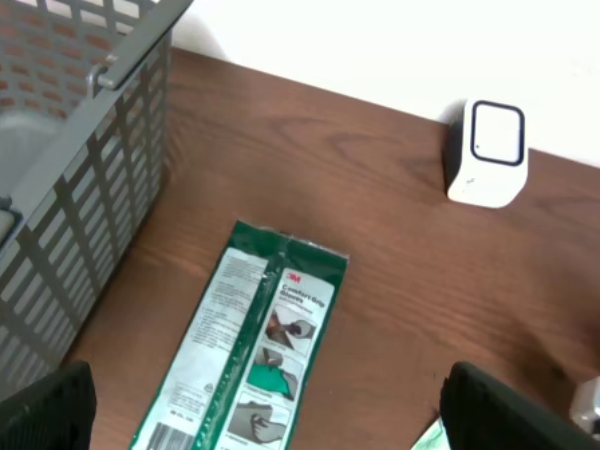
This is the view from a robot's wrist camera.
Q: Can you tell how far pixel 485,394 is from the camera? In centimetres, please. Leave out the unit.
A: 8.1
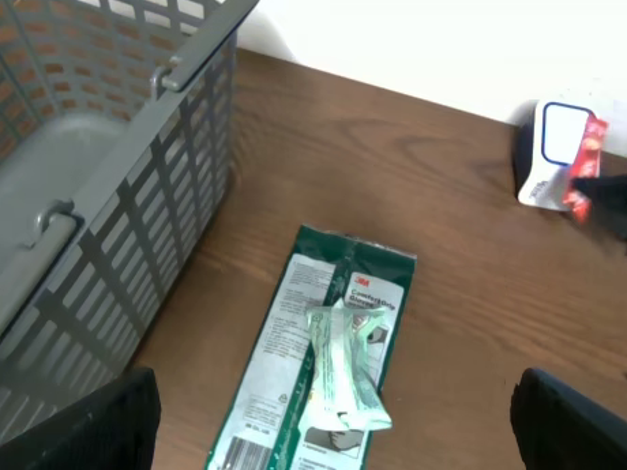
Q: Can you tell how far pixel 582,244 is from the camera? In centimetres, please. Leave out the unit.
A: 55.1
